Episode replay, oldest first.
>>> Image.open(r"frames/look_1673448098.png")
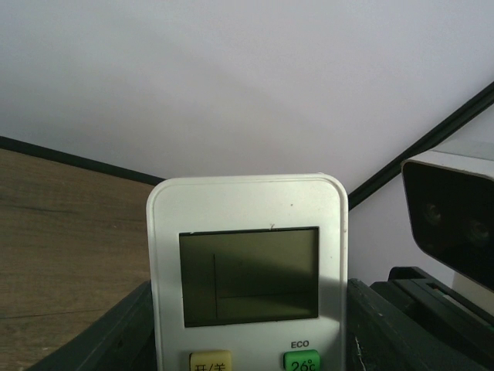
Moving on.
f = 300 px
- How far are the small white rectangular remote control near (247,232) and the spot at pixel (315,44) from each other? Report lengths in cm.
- 45.6 centimeters.
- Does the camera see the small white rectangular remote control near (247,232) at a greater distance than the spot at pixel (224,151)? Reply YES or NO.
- NO.
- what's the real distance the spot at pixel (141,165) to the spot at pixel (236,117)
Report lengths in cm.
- 19.5 centimeters.
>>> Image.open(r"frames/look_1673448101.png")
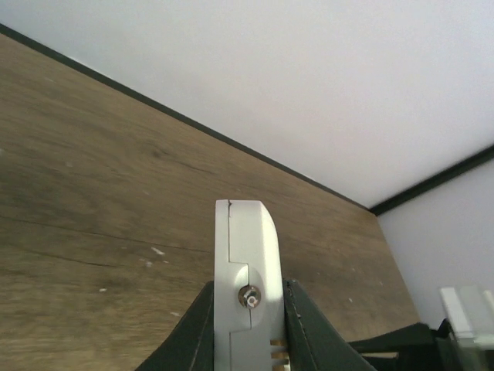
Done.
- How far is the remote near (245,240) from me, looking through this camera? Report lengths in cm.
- 7.5 centimeters.
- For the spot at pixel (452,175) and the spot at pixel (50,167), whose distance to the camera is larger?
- The spot at pixel (452,175).
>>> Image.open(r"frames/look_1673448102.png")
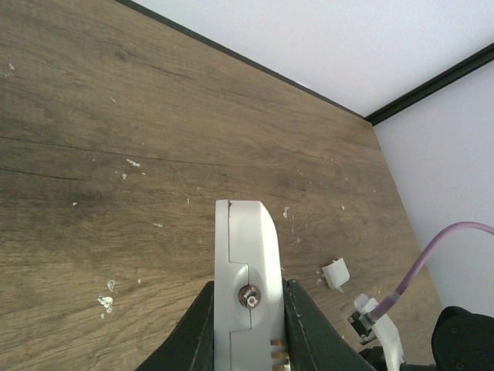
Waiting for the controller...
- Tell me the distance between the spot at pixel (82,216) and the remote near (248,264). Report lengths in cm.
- 24.2 centimeters.
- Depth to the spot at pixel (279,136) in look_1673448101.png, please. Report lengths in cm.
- 63.3 centimeters.
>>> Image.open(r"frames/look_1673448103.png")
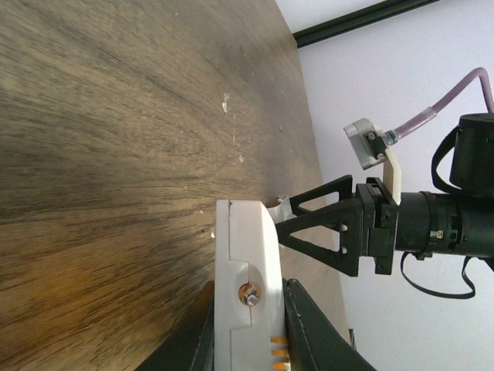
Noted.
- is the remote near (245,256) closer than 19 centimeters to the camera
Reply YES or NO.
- YES.
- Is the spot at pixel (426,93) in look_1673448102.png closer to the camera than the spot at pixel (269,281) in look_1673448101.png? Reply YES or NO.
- NO.
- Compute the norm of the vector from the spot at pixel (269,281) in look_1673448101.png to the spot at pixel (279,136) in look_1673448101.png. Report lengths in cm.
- 57.8 centimeters.
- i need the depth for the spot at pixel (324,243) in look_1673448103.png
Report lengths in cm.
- 55.5 centimeters.
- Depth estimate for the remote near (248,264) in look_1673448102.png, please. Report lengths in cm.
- 7.3 centimeters.
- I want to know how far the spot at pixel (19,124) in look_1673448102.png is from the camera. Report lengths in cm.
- 25.9 centimeters.
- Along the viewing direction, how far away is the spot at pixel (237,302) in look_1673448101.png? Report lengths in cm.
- 7.0 centimeters.
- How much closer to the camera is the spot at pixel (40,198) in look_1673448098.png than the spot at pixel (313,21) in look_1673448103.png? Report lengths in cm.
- 31.7 centimeters.
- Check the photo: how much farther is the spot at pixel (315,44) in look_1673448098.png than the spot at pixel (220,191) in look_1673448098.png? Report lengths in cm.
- 38.1 centimeters.
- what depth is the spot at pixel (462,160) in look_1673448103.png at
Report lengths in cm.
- 24.7 centimeters.
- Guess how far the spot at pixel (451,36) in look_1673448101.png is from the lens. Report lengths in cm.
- 49.9 centimeters.
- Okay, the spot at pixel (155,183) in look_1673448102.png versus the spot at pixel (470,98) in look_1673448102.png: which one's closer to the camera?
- The spot at pixel (155,183) in look_1673448102.png.
